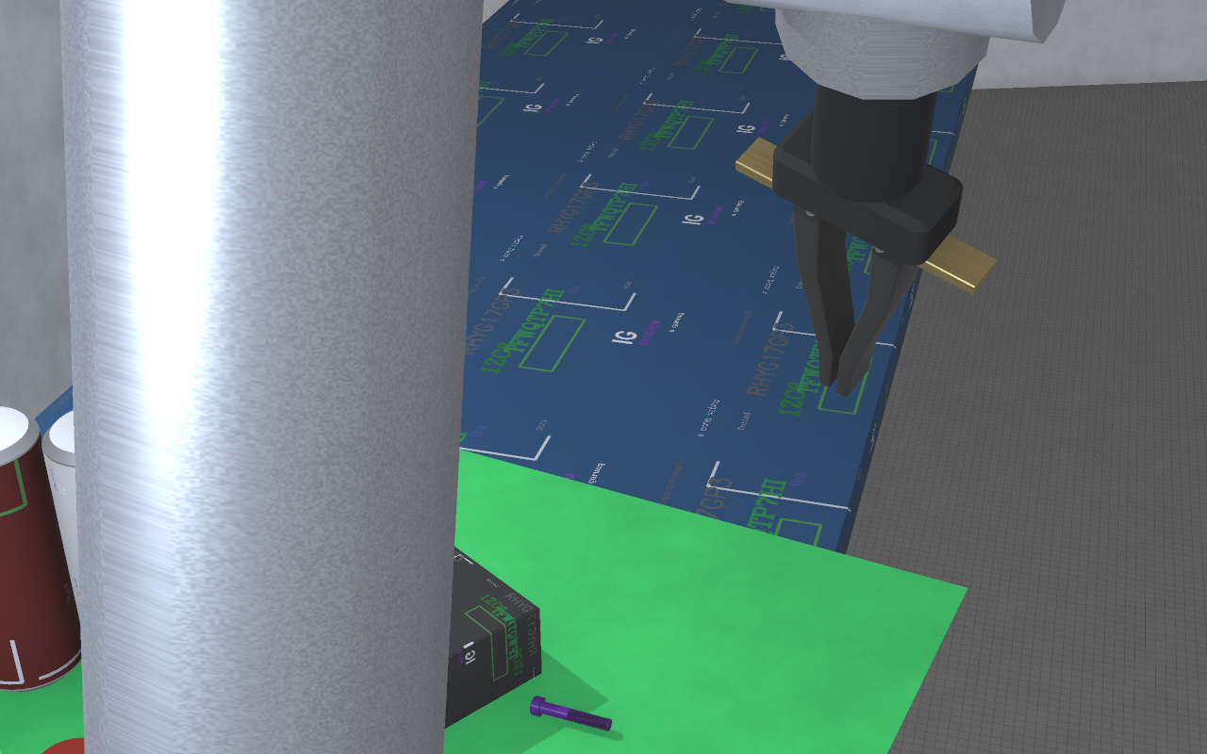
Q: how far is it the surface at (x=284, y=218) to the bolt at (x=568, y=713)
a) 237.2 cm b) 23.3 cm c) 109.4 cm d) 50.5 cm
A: d
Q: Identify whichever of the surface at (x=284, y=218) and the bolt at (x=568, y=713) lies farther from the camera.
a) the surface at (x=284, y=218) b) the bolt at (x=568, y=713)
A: b
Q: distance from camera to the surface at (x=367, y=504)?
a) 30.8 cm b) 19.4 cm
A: a
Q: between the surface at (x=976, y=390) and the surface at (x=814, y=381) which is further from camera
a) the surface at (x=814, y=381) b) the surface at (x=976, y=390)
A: b
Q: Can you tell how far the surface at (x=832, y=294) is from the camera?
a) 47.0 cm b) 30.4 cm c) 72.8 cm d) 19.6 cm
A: c
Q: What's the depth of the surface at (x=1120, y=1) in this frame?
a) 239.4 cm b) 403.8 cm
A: b
